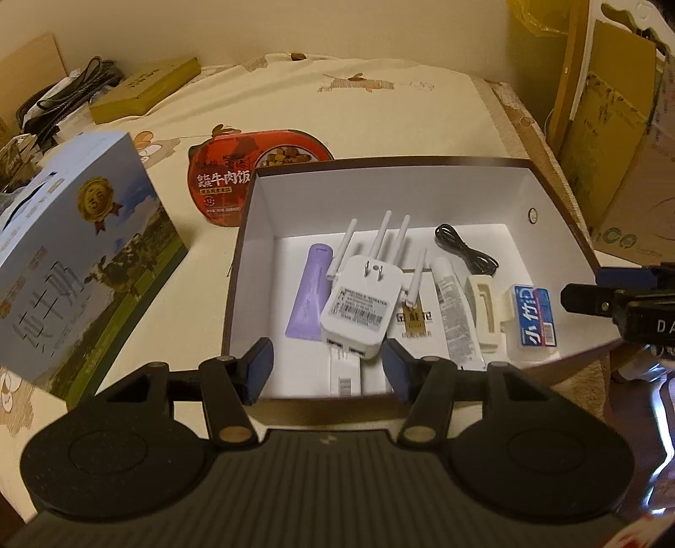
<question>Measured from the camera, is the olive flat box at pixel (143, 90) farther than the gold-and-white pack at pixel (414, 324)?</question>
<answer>Yes.</answer>
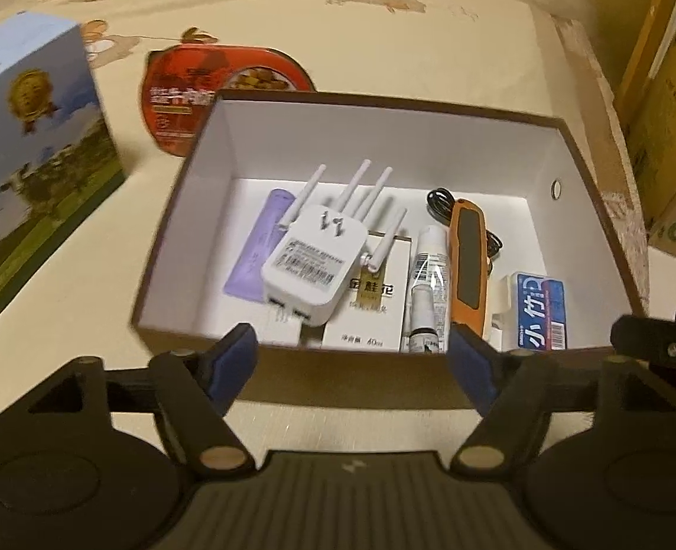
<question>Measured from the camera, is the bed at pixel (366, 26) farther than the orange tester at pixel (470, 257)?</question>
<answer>Yes.</answer>
